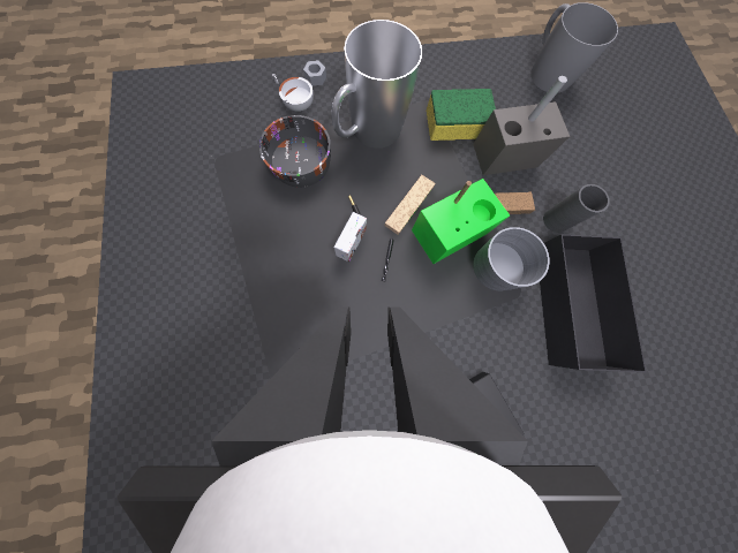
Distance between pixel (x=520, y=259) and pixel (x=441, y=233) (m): 0.146
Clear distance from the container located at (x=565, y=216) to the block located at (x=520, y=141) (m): 0.075
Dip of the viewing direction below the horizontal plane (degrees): 77
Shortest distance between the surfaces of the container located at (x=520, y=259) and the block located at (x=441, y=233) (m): 0.011
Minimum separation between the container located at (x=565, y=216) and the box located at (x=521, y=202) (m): 0.021
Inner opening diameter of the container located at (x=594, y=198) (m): 0.036
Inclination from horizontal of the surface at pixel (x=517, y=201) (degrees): 0
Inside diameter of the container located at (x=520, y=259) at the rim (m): 0.075
